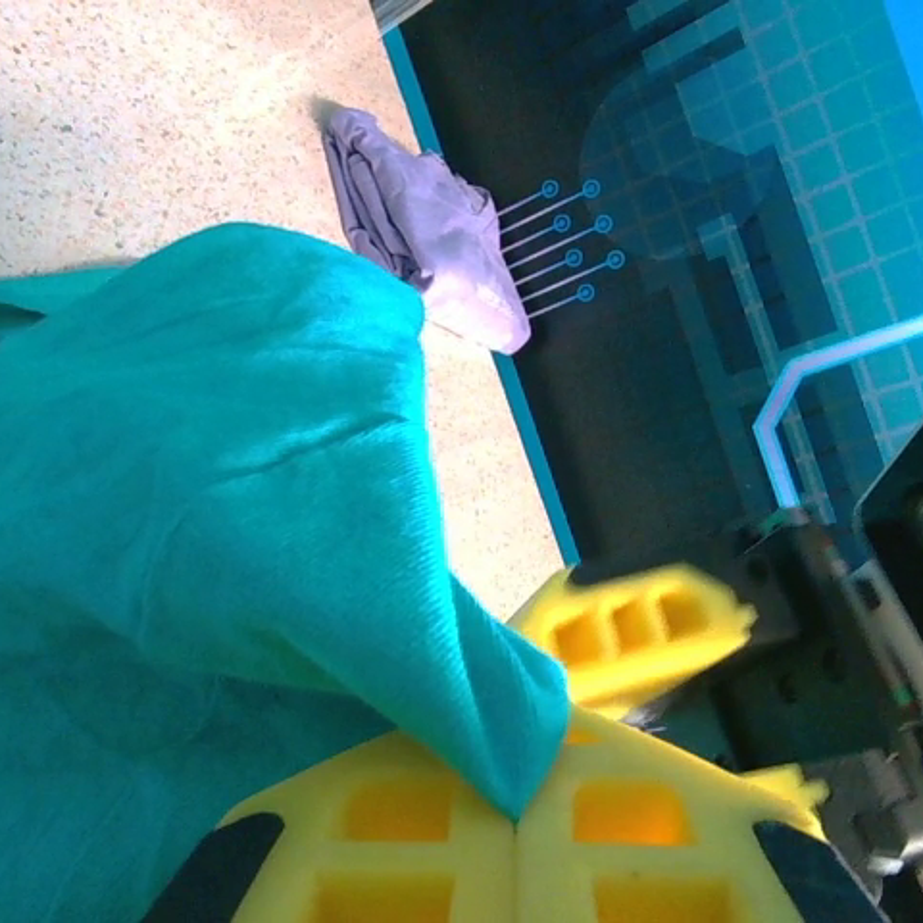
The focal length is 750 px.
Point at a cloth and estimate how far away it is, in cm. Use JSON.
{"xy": [422, 222], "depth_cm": 56.2}
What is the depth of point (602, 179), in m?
0.719
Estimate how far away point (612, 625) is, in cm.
15.8
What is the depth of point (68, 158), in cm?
36.3
